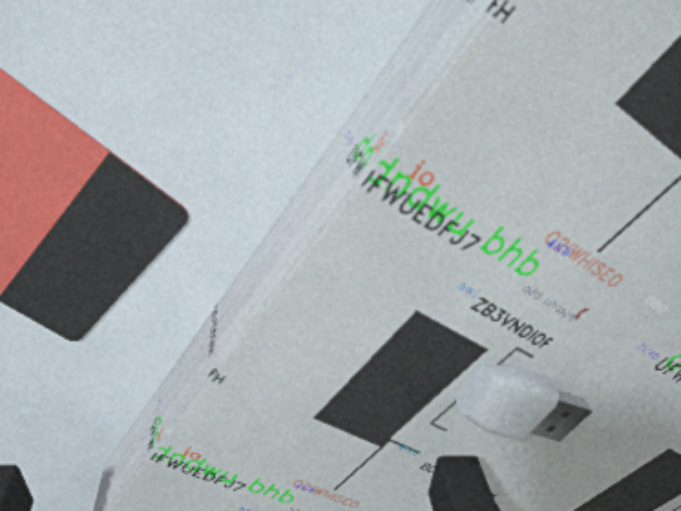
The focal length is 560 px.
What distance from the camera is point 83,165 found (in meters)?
0.123

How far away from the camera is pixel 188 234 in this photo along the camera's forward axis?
0.449ft

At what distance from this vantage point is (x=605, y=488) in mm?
168

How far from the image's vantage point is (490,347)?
133 millimetres

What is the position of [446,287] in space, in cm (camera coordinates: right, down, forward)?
(2.2, 0.7, 12.2)

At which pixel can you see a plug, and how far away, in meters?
(519, 404), 0.131 meters

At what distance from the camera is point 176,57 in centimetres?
11.6

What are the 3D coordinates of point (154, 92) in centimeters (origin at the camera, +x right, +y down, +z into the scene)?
(-4.0, -3.4, 11.9)

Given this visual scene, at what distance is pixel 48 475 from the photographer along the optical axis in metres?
0.175

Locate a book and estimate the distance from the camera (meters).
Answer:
[543, 229], 0.118 meters

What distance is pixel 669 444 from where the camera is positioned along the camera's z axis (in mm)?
160

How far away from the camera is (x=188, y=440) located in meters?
0.136
